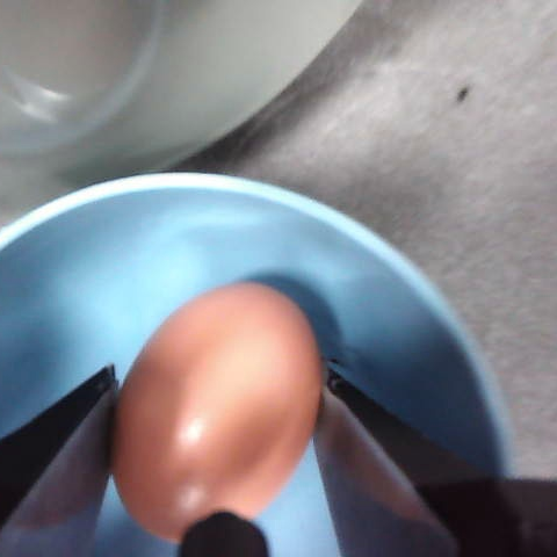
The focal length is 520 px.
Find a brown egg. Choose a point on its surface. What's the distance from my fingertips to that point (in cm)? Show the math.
Where the fingertips would meet: pixel (215, 377), depth ≈ 13.4 cm
Brown egg: pixel (221, 393), depth ≈ 10.3 cm
Ahead = object depth − fingertip depth = 10.3 − 13.4 = -3.1 cm
Right of the fingertips ≈ 0.1 cm
Down from the fingertips ≈ -0.3 cm
Total distance = √(ahead² + right² + down²) = √((-3.1)² + 0.1² + (-0.3)²) = 3.1 cm
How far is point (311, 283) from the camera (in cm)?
12.8
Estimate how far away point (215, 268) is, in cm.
13.4
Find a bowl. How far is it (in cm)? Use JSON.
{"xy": [63, 296], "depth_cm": 12.8}
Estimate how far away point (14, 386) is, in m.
0.130
